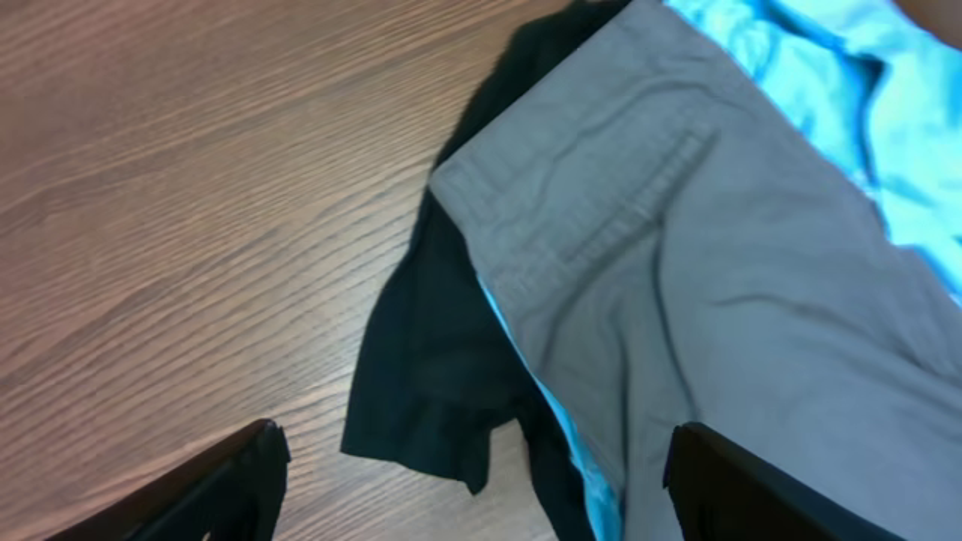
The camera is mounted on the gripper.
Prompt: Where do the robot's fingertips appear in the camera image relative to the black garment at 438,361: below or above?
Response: below

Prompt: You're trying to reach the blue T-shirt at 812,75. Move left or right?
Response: right

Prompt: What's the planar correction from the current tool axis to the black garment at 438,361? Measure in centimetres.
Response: 2.7 cm left and 12.2 cm down

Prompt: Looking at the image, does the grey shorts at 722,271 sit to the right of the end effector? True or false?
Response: true

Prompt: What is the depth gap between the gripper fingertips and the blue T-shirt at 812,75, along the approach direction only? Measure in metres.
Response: 0.292 m

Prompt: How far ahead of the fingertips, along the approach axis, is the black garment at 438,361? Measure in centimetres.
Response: 20.0 cm

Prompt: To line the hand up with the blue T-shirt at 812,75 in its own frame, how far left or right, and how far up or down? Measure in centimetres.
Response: 23.2 cm right and 5.4 cm up

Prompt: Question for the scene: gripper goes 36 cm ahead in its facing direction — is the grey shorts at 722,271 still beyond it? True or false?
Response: false

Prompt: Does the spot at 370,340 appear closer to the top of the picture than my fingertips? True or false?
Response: true

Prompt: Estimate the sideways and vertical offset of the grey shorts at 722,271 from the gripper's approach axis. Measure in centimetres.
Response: 16.1 cm right and 6.4 cm down

